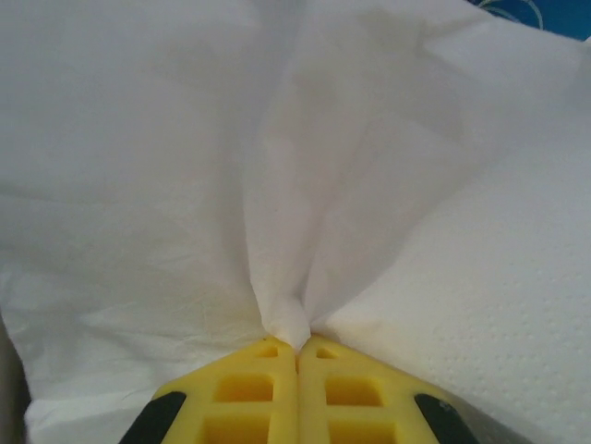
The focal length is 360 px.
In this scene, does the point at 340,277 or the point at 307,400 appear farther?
the point at 340,277

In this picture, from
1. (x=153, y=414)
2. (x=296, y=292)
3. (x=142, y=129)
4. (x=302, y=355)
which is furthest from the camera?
(x=142, y=129)

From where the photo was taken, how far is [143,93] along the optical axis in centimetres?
15.5

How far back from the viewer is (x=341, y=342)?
87 mm

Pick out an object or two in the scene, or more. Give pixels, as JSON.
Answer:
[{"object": "white napkin", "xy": [278, 166]}]

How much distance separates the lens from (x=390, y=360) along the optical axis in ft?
0.256

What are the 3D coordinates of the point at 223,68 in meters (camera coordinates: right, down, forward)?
(-0.030, -0.064, 0.152)

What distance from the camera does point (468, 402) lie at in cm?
6.7

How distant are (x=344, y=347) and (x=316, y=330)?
0.011 m

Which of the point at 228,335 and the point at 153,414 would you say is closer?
the point at 153,414

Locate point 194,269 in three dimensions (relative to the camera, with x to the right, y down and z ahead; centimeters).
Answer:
(-3.4, 1.6, 12.4)

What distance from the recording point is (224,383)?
0.228 ft

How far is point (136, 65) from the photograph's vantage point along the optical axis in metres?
0.157

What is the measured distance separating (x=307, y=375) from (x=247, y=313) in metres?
0.049

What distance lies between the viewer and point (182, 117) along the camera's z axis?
15.0 cm

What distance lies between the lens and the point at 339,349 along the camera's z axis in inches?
3.18

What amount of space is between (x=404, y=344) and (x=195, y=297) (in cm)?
7.2

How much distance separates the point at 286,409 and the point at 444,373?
33 millimetres
